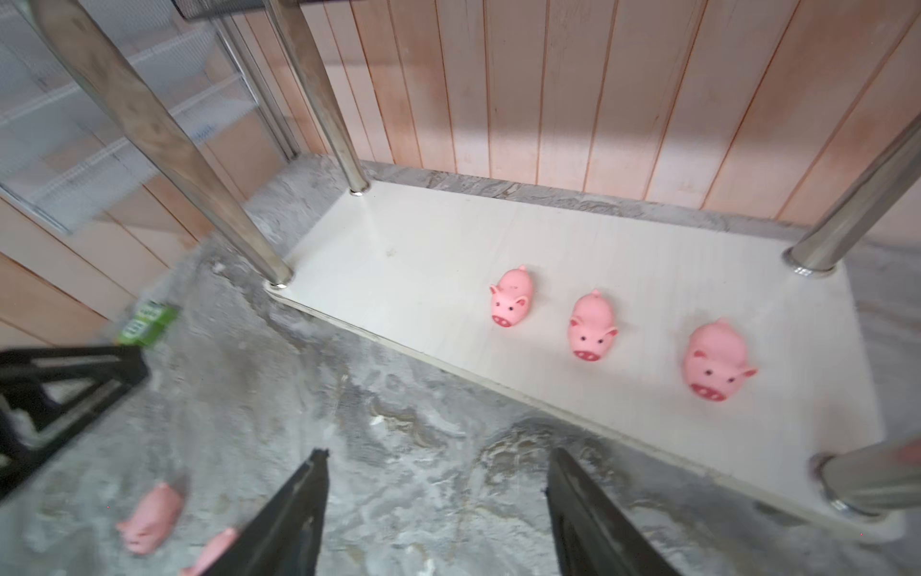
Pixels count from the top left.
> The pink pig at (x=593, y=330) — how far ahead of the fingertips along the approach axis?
13.3 centimeters
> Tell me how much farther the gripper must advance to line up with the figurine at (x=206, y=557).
7.5 centimeters
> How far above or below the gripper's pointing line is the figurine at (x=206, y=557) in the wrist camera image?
down: 21.0 centimeters
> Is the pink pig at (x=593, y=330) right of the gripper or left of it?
right
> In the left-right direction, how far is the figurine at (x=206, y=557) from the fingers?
left: 19.0 centimeters
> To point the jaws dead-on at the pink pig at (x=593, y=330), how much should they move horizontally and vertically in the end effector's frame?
right: 10.8 centimeters / down: 4.5 centimeters
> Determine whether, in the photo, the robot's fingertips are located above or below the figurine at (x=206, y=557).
above
